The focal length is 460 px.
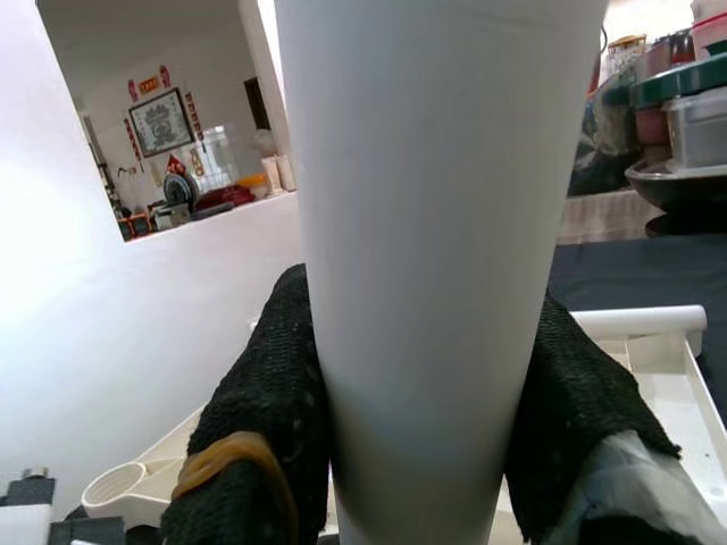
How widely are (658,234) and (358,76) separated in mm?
950

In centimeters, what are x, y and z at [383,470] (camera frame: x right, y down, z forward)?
(0.3, 2.8, 6.3)

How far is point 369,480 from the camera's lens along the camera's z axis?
65 millimetres

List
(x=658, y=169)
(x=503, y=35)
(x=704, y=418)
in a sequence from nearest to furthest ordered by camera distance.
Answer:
(x=503, y=35) < (x=704, y=418) < (x=658, y=169)

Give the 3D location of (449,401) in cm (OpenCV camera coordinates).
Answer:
(1.1, 1.6, 5.7)

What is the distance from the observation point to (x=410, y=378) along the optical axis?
0.06 meters

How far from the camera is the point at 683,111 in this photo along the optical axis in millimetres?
783

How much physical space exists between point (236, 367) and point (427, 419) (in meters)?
0.03

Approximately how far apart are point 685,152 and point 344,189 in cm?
95.7

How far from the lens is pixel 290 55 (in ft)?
0.19

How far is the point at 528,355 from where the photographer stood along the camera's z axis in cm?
6.1

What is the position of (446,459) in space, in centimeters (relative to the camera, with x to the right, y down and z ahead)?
(1.1, 2.5, 6.1)

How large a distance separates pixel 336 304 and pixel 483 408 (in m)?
0.02

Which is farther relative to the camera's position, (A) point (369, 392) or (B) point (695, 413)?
(B) point (695, 413)

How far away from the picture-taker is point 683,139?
31.56 inches

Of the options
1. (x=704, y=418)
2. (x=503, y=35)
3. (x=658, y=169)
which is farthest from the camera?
(x=658, y=169)

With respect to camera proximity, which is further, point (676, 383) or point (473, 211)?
point (676, 383)

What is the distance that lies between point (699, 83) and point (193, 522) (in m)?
0.99

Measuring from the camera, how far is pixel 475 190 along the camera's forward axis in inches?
2.15

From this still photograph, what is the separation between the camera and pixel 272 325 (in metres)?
0.07

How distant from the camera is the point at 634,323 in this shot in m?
0.43

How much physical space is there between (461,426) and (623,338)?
441mm

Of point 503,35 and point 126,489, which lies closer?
point 503,35
